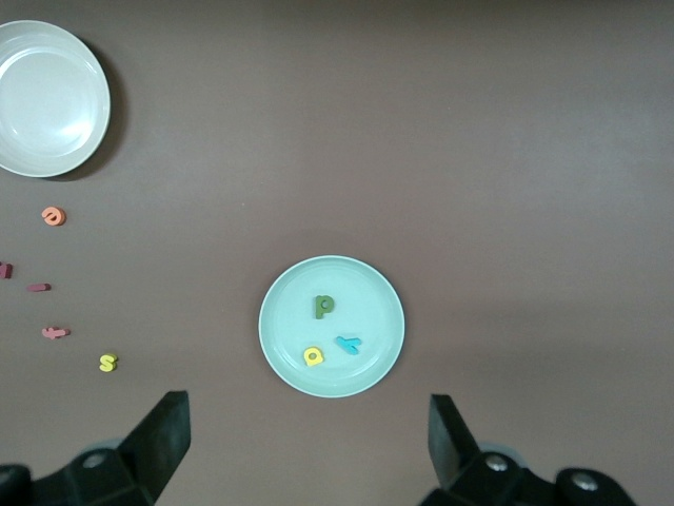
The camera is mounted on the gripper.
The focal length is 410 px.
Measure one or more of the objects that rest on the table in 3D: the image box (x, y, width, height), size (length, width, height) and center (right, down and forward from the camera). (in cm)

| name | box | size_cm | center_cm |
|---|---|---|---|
| turquoise plate | [259, 256, 145, 141] | [19.5, 19.4, 1.9] | [-0.7, 10.3, 57.0] |

